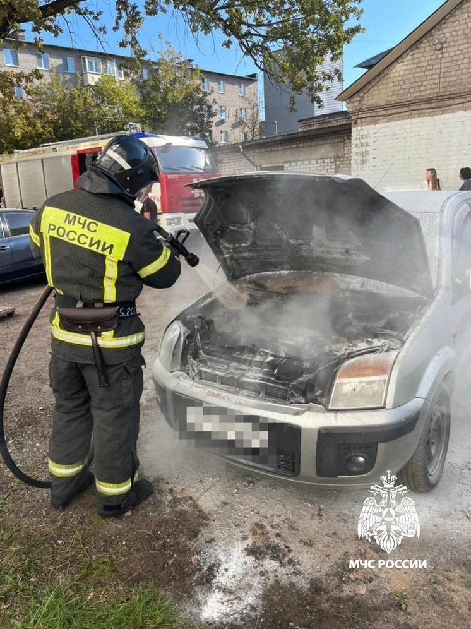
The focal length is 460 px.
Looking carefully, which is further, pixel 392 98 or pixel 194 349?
pixel 392 98

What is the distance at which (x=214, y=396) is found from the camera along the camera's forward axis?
8.20 feet

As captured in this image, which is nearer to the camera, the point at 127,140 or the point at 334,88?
the point at 127,140

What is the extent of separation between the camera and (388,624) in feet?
6.04

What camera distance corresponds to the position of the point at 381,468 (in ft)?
7.32

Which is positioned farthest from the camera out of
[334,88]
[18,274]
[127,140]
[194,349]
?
[334,88]

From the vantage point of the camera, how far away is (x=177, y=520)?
250 centimetres

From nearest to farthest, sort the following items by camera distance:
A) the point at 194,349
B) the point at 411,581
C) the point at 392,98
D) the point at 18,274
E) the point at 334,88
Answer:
1. the point at 411,581
2. the point at 194,349
3. the point at 18,274
4. the point at 392,98
5. the point at 334,88

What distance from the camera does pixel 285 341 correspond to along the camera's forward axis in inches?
119

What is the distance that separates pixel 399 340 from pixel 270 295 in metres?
1.20

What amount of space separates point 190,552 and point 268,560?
0.38 meters

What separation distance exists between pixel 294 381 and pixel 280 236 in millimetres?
1225

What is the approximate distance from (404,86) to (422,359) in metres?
11.5

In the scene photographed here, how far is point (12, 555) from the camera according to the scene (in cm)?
224

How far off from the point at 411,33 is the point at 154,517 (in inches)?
486

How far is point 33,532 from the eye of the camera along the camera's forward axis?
243 centimetres

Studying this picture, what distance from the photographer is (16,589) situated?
2061mm

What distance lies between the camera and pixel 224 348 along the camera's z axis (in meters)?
2.88

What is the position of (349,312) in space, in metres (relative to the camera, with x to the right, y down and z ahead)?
(0.77, -0.01, 3.11)

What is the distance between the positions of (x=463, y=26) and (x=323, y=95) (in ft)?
92.0

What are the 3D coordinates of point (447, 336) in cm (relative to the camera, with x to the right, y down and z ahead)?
(124, 13, 267)

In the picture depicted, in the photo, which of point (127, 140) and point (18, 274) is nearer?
point (127, 140)

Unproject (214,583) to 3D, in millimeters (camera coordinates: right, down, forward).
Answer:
(-93, 1218, 2078)
